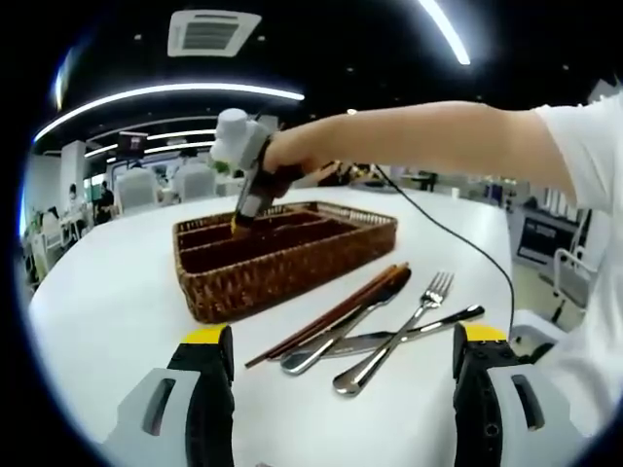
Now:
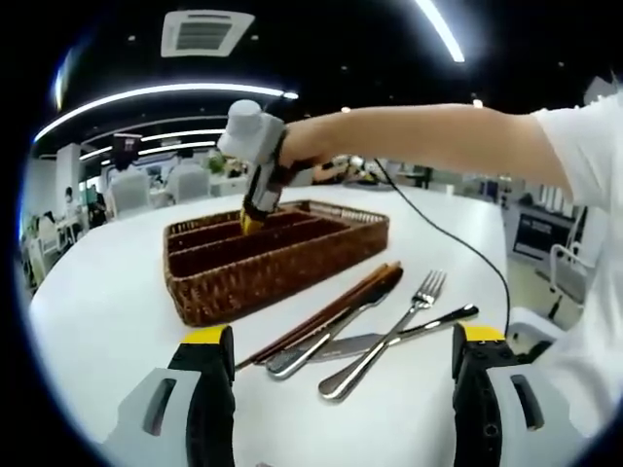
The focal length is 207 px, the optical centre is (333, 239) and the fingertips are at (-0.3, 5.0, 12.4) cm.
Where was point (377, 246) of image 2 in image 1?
[385, 247]
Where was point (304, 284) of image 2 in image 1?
[315, 282]
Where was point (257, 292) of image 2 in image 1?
[269, 289]
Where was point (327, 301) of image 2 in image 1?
[339, 299]
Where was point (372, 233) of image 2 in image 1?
[380, 235]
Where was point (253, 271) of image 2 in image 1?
[267, 269]
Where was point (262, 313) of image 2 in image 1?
[274, 310]
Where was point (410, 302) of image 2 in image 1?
[419, 301]
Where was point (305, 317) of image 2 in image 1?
[318, 314]
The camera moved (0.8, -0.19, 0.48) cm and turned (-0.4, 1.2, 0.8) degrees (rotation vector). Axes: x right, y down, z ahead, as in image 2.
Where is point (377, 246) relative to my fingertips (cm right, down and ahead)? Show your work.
Match in image 1: (385, 247)
Lens distortion: small
Without the rotation = (385, 247) rotated by (0.4, -1.2, -0.8) degrees = (380, 245)
Parallax in x = 380 - 377 = 3 px, too small to triangulate
Depth ≈ 32.7 cm
Right of the camera ≈ 7.1 cm
Down from the camera ≈ 1.2 cm
From the fingertips = (right, down, depth) - fingertips = (7.1, 1.2, 32.7) - (-0.3, 5.0, 12.4) = (7.4, -3.8, 20.3) cm
Is that point where the fingertips would close? no
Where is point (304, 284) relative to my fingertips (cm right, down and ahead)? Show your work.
Match in image 1: (315, 282)
Lens distortion: small
Without the rotation = (315, 282) rotated by (0.4, -1.2, -0.8) degrees = (311, 281)
Parallax in x = 311 - 304 = 7 px, too small to triangulate
Depth ≈ 23.3 cm
Right of the camera = (x - centre x) * depth / focal length = (304 - 333) * 23.3 / 207 = -3.3 cm
Down from the camera = (y - centre y) * depth / focal length = (284 - 239) * 23.3 / 207 = 5.1 cm
From the fingertips = (right, down, depth) - fingertips = (-3.3, 5.1, 23.3) - (-0.3, 5.0, 12.4) = (-3.0, 0.1, 10.9) cm
Is that point where the fingertips would close? no
